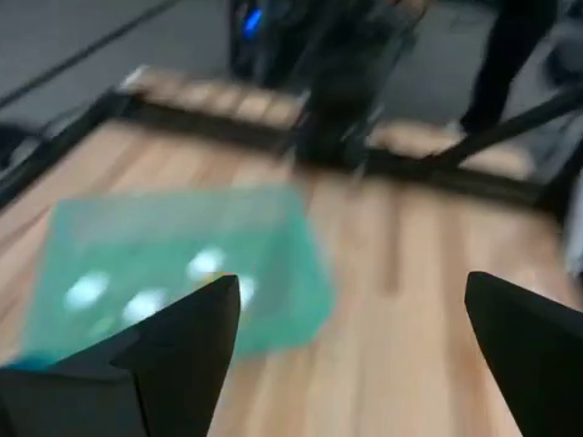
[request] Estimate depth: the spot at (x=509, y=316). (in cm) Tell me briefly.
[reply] 8.2 centimeters.
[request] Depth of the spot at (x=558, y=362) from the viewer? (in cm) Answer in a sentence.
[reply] The depth is 6.7 centimeters.
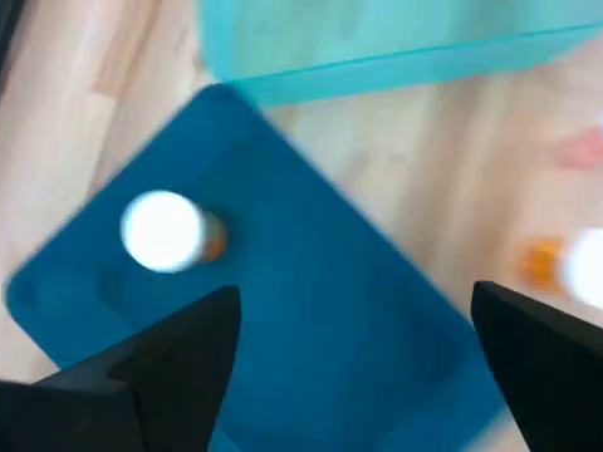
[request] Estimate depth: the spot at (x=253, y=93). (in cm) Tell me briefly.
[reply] 27.0 centimeters.
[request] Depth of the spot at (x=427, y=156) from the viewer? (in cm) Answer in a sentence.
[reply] The depth is 30.1 centimeters.
